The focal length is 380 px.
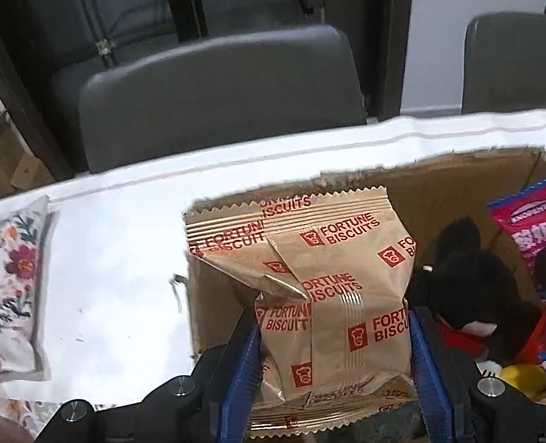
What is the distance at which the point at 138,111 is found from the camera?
450mm

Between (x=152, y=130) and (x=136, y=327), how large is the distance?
25.3 cm

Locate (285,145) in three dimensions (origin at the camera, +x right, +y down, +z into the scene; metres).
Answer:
(0.014, -0.093, 0.453)

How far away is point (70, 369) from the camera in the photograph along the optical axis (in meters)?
0.317

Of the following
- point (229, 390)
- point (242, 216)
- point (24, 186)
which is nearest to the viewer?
point (229, 390)

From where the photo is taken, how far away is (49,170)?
4.762ft

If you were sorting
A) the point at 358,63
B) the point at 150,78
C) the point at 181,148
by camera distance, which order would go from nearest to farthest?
the point at 150,78
the point at 181,148
the point at 358,63

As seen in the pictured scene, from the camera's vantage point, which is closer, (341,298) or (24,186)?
(341,298)

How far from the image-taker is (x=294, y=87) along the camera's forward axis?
0.445 meters

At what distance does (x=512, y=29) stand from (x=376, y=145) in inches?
12.01

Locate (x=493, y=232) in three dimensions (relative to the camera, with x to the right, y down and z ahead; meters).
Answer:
(0.178, 0.009, 0.270)

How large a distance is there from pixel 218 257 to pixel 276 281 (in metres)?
0.017

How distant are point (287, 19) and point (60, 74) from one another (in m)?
1.634

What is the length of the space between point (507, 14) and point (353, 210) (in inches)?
21.54

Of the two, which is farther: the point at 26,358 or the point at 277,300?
the point at 26,358

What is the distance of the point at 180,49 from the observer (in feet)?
1.411

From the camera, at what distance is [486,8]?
1045 mm

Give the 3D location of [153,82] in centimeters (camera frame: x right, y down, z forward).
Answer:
(-15.5, -17.2, 43.7)

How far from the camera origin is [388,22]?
3.773 ft

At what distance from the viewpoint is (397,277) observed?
10.0 cm

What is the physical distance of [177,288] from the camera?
0.355 m

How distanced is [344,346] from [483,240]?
24.5 cm

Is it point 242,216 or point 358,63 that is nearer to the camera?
point 242,216
